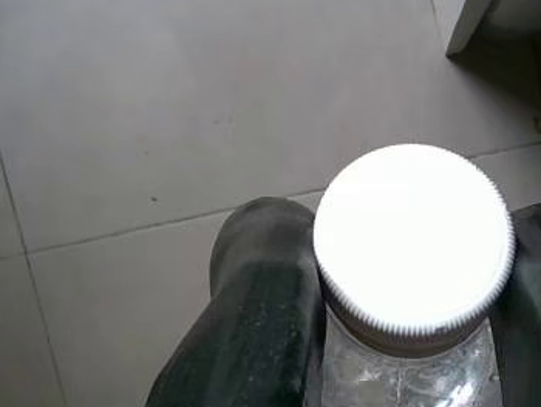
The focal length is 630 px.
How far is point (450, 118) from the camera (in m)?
0.62
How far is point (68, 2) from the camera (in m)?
0.66
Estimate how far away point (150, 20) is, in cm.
64.9
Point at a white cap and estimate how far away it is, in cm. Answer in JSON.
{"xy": [415, 245], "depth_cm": 8.3}
